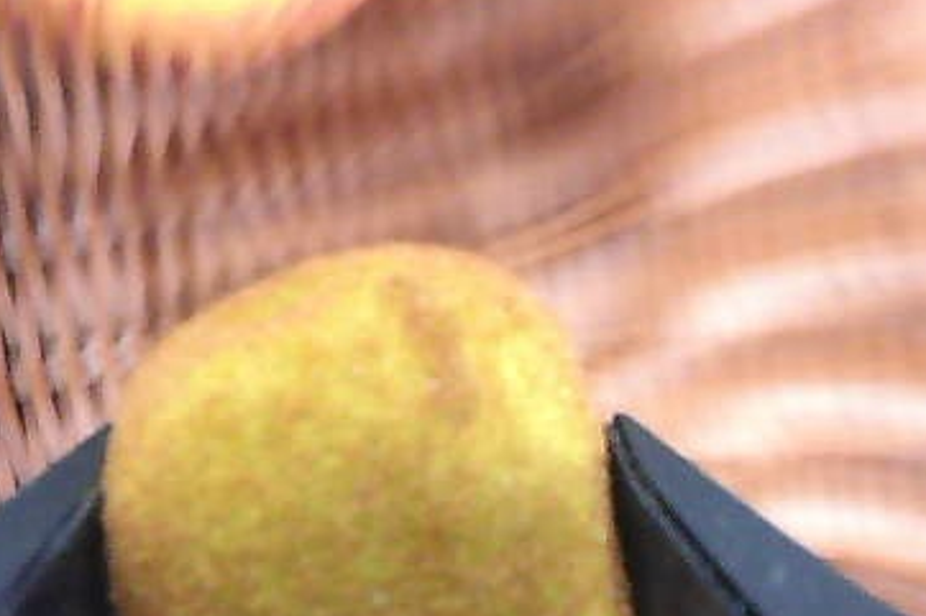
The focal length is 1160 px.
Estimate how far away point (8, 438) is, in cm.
17.6
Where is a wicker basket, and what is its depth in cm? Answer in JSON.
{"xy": [737, 52], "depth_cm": 16.6}
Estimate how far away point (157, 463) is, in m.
0.099
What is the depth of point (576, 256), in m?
0.188
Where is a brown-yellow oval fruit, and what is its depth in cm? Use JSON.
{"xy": [367, 576], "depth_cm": 9.7}
